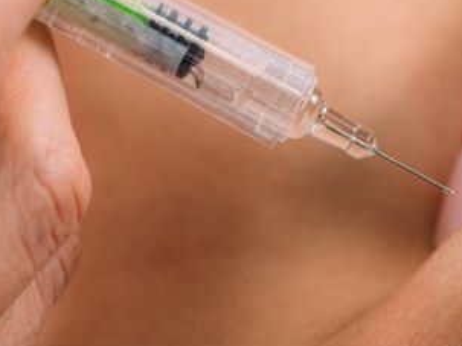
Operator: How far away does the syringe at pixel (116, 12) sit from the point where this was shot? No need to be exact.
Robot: About 0.20 m from the camera.
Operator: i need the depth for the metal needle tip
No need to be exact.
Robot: That's 0.21 m.
